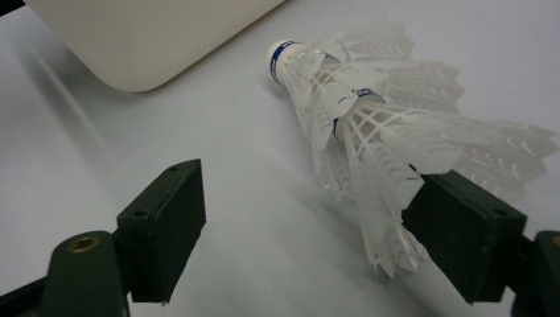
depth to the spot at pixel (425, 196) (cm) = 8.2
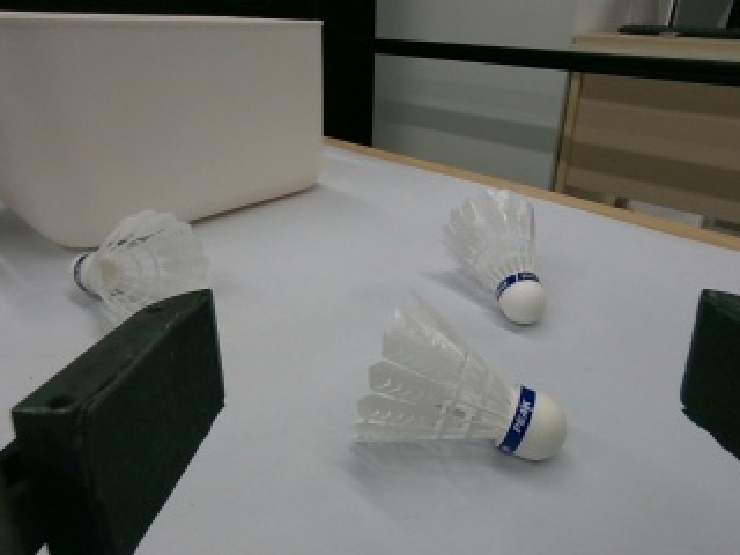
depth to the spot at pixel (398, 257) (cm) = 35.9
